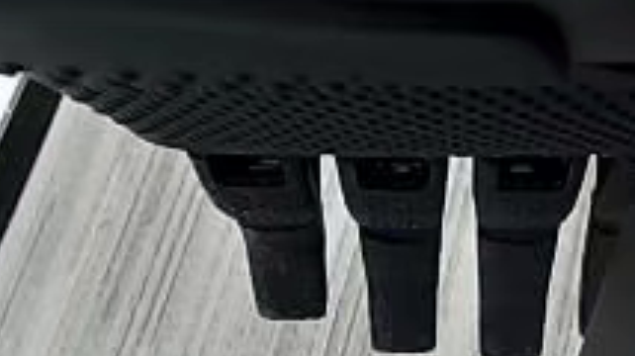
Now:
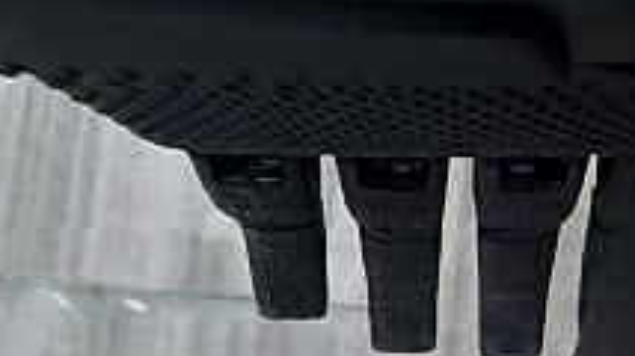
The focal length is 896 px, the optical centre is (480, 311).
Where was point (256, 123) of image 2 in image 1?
on the gripper
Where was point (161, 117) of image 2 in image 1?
on the gripper
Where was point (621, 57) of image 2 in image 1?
on the gripper
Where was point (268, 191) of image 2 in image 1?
on the gripper
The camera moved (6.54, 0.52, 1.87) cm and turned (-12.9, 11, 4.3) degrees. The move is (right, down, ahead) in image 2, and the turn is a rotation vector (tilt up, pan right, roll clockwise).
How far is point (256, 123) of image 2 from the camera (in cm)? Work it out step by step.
In image 1: it moves with the camera, so can't triangulate
Depth ≈ 8.4 cm
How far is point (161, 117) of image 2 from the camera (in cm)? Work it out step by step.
In image 1: it moves with the camera, so can't triangulate
Depth ≈ 8.4 cm
